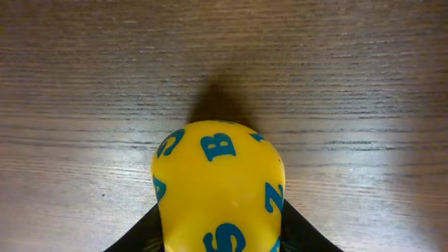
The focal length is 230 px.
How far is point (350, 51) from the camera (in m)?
0.09
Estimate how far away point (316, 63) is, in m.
0.10
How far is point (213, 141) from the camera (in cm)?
7.9
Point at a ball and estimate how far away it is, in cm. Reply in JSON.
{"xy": [218, 174], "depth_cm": 7.2}
